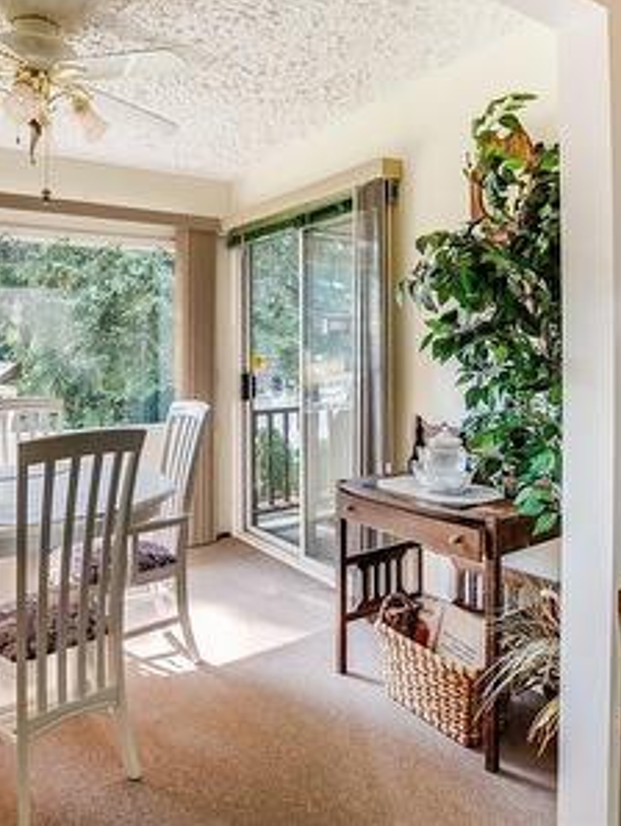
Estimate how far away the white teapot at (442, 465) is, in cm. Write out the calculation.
Endpoints: (443, 427), (443, 493)
Real size ≈ 24.2 cm
Apparent size = 493 − 427 = 66 px
Focal length ≈ 650 px
Depth = focal length × real size ÷ apparent size = 650 × 24.2 ÷ 66 = 238.3 cm
